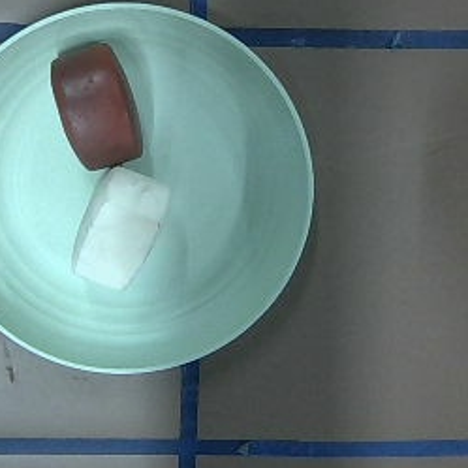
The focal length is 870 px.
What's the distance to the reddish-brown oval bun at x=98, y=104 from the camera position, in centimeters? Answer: 43.2 centimeters
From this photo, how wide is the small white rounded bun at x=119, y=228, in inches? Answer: 1.4 inches
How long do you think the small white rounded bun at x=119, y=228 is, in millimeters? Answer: 60 millimeters
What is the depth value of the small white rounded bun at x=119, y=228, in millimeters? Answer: 433 millimeters
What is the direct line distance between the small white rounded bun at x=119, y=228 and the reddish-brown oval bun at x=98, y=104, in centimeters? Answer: 6.2 centimeters
